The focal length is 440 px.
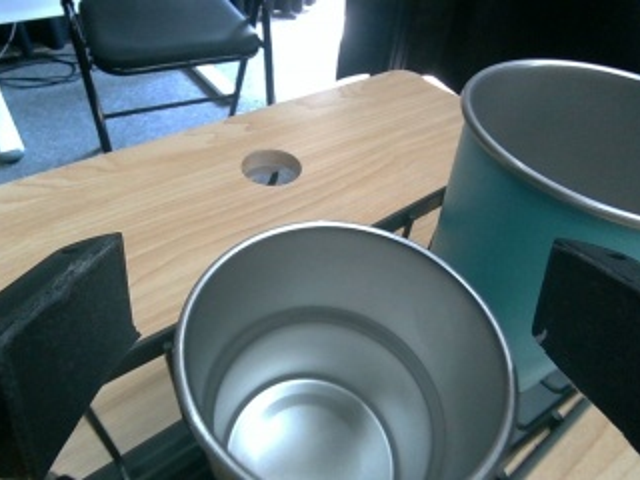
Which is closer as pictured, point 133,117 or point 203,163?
point 203,163

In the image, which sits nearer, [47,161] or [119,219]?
[119,219]

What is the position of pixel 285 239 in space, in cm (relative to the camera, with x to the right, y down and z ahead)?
(-1.0, 0.0, 12.7)

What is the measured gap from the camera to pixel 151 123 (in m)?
1.421

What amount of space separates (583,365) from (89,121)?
1.631m

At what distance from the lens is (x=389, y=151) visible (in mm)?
393

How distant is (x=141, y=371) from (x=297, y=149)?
0.754ft

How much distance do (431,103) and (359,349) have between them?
0.380 m

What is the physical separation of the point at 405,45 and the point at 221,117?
0.647 m

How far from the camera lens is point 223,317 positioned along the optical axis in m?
0.120

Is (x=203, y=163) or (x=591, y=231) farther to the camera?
(x=203, y=163)

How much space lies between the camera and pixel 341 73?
145.0cm

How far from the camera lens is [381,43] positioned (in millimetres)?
1366

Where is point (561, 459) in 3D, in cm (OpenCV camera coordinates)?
(11.8, 10.8, 22.0)

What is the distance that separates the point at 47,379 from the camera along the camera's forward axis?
0.208ft

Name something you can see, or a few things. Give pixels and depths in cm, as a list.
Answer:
- bare steel cup (339,351): 14.9 cm

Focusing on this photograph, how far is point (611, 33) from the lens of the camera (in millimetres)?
1043

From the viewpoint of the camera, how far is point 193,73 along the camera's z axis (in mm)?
1683
